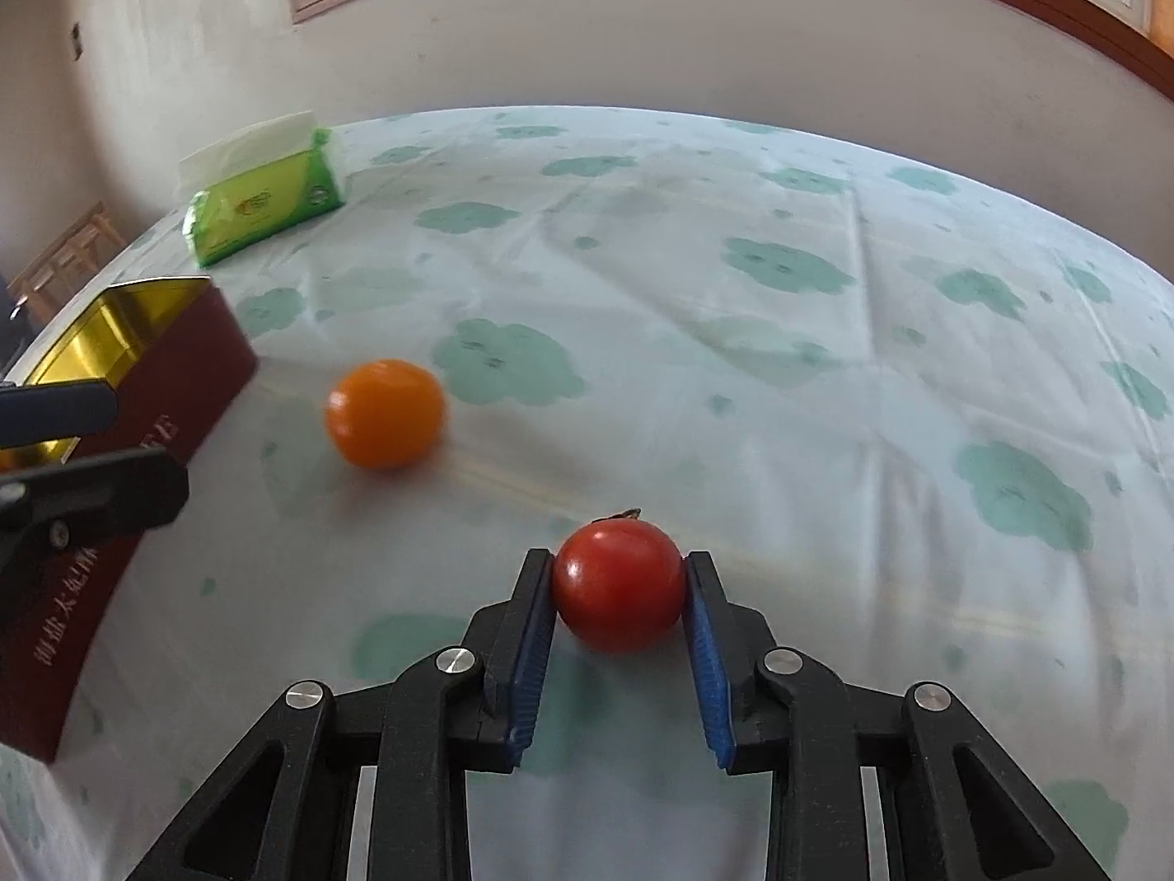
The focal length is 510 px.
Depth to the red tomato near (x=620, y=583), please. 101mm
Would you mind estimating how wide the red tomato near (x=620, y=583) is? 29mm
Work out which of the green tissue pack and the orange tomato near (x=387, y=412) is closer to the camera. the orange tomato
How far apart are the red tomato near (x=620, y=583) and the green tissue pack near (x=268, y=177) in real space, point to point? 376mm
